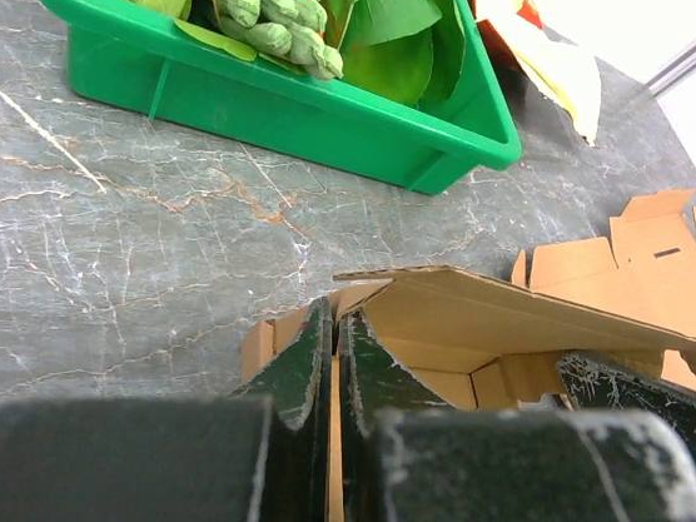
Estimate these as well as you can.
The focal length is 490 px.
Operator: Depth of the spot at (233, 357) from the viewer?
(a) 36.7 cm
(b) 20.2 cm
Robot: b
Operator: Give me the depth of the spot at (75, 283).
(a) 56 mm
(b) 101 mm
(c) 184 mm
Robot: c
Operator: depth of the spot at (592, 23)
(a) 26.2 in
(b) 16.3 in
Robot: a
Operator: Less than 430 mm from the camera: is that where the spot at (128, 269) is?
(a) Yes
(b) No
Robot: a
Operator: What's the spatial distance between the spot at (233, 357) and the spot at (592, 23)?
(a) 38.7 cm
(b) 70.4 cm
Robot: b
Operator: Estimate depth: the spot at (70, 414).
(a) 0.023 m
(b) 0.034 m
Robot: b
